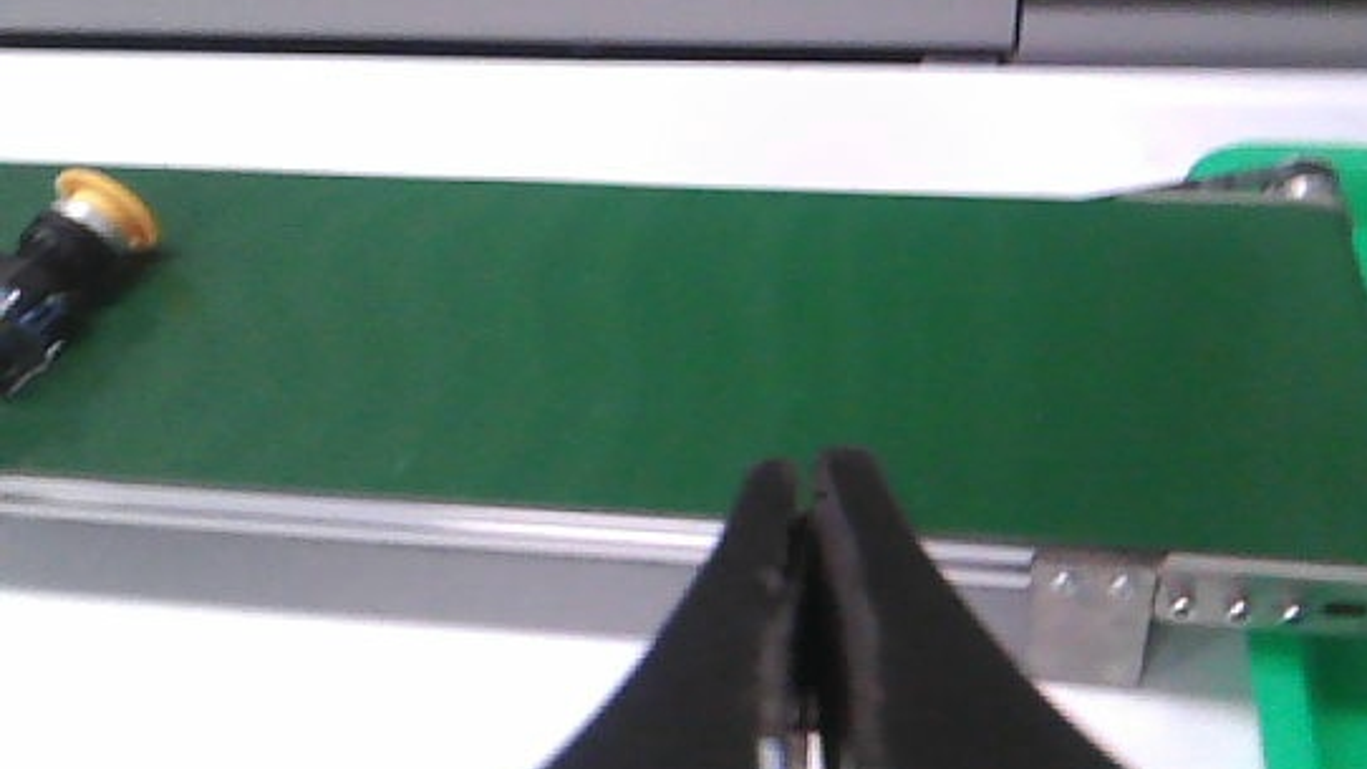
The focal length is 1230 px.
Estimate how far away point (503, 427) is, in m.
0.382
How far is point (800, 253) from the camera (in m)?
0.428
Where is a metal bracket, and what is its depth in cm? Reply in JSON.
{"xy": [1090, 596], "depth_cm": 34.4}
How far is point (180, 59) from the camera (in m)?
0.664
